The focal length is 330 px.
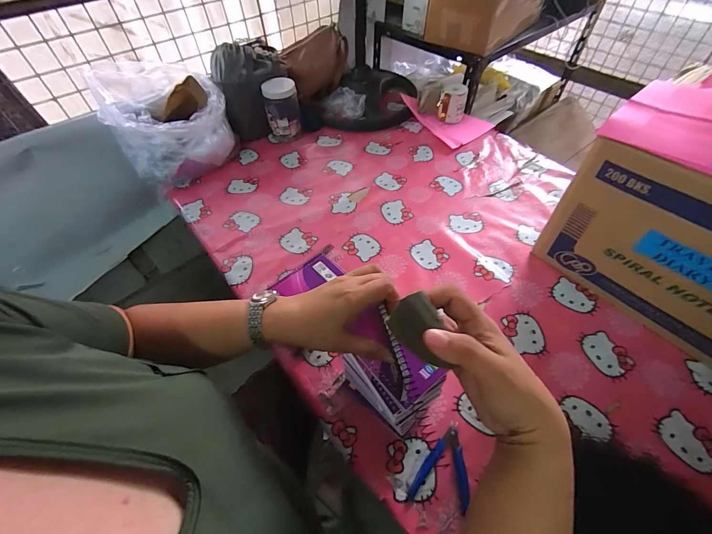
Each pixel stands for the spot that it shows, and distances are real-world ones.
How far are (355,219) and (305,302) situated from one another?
50.7 centimetres

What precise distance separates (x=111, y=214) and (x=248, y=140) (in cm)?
46.9

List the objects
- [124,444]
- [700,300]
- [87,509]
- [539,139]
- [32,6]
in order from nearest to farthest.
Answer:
1. [87,509]
2. [124,444]
3. [700,300]
4. [32,6]
5. [539,139]

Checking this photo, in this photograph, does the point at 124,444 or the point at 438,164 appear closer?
the point at 124,444

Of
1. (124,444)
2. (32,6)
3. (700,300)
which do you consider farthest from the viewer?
(32,6)

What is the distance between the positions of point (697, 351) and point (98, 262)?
4.830 ft

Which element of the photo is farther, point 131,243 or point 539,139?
point 539,139

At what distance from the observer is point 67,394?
215mm

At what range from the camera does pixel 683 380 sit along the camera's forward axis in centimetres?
55.3

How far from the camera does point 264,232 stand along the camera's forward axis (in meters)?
0.80

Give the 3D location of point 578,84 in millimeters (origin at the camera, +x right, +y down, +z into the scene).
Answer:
(1041, -858, 1535)

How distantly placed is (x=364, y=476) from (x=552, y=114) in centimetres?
168.2

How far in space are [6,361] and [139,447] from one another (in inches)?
3.88

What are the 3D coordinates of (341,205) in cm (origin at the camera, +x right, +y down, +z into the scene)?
(-3.8, -15.9, 84.8)

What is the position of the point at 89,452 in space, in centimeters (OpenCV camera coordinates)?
(-16.0, 11.2, 19.7)

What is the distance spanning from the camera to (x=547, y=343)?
600mm

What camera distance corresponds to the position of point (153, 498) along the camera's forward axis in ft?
0.70

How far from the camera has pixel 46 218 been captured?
0.91m

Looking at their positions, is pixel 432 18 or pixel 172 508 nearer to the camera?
pixel 172 508

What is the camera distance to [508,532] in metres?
0.24

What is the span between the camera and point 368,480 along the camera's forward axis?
476 mm

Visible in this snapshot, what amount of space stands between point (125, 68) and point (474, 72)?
98.9 cm

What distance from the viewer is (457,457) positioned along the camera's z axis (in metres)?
0.49
